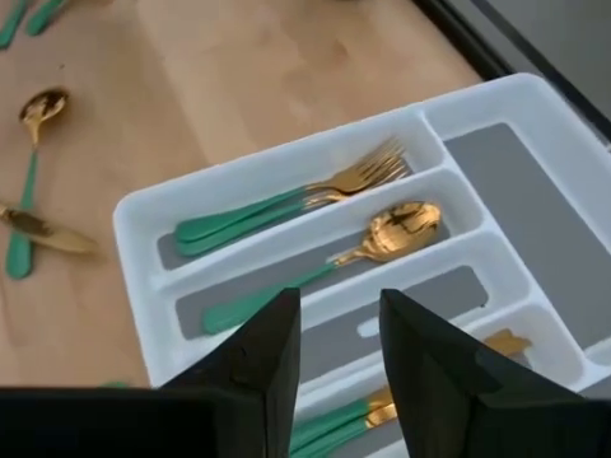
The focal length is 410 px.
> Identify whichever of the point at column 262, row 130 and the point at column 535, row 22 lies farther from the camera.
point at column 535, row 22
> Identify whichever of the spoon seen at column 390, row 229 and the point at column 32, row 73 lies farther from the camera.
point at column 32, row 73
> Identify whichever of the point at column 545, row 31 and the point at column 22, row 300 lies farther from the camera.
point at column 545, row 31
> What depth would a depth sensor at the camera report for the point at column 574, row 29? (Unit: centimetres)
174.7
> From where this photo was taken, how far away is the point at column 530, row 34? (Unit: centimetres)
173.5
